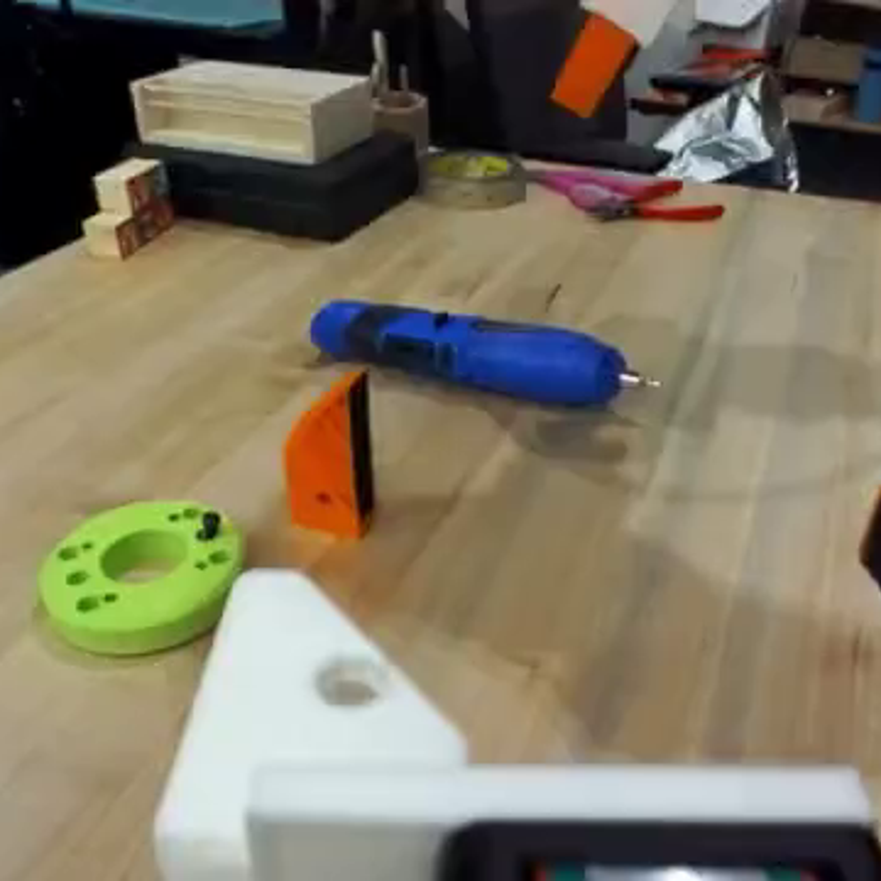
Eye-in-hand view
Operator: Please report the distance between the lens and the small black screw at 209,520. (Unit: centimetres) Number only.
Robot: 41.0
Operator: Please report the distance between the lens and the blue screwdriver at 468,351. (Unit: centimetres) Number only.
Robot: 54.2
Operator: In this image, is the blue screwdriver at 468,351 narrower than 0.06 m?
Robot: Yes.
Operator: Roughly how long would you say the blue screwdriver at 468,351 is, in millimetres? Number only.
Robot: 221
